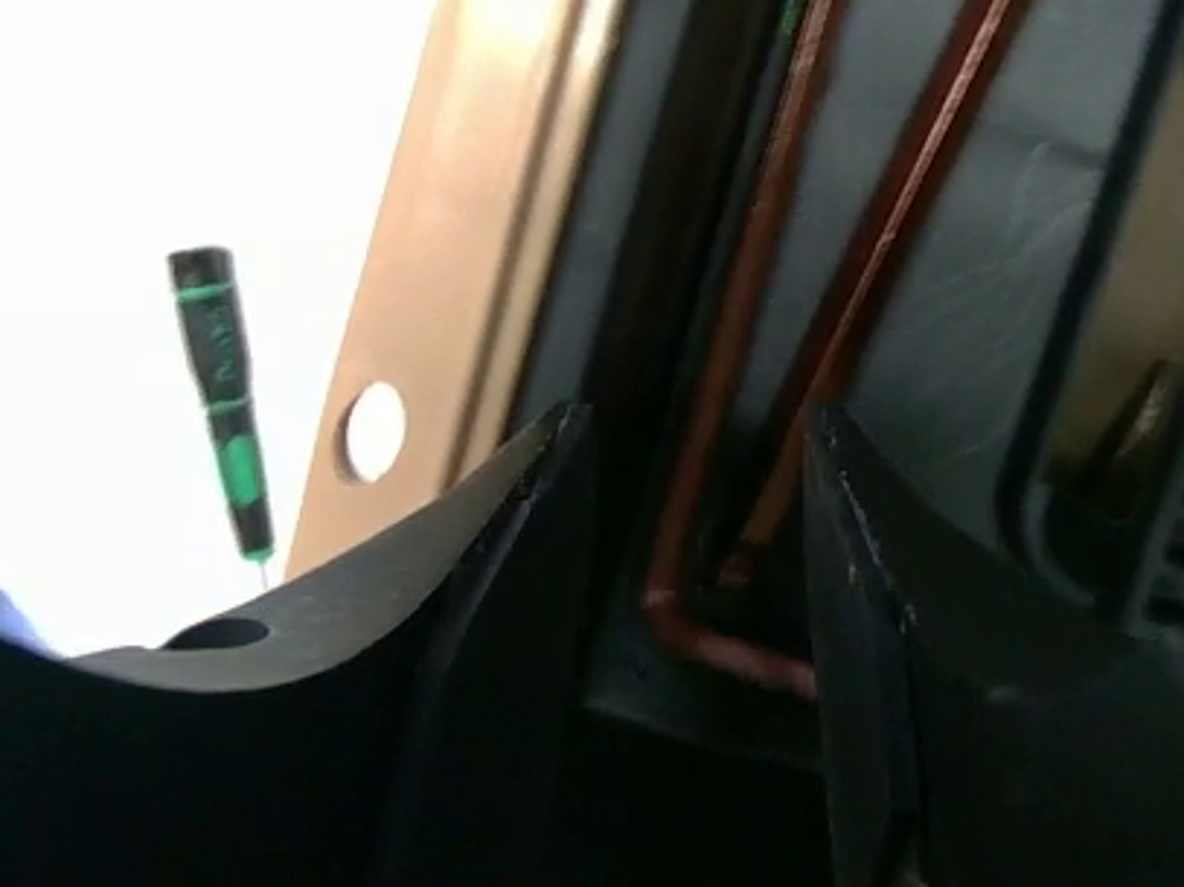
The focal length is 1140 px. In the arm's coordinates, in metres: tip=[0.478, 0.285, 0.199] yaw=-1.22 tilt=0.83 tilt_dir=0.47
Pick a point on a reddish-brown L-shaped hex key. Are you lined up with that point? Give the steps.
Reddish-brown L-shaped hex key: pixel (839, 332)
Spot straight below the gripper: (748, 379)
Gap right in the picture ≈ 0.016 m
Gap up in the picture ≈ 0.008 m
Picture right, in the arm's axes = (cos(yaw), sin(yaw)) = (cos(-1.22), sin(-1.22)) = (0.344, -0.939)
Picture up, in the arm's axes = (-sin(yaw), cos(yaw)) = (0.939, 0.344)
Move = gap right × picture right + gap up × picture up = 0.016 × (0.344, -0.939) + 0.008 × (0.939, 0.344) = (0.013, -0.012) m
Goal = tip + move = (0.478, 0.285) + (0.013, -0.012) = (0.491, 0.273) m
Length of the move = √(0.013² + (-0.012)²) = 0.018 m
Lined up (within 0.02 m)? 0.018 < 0.02, so yes
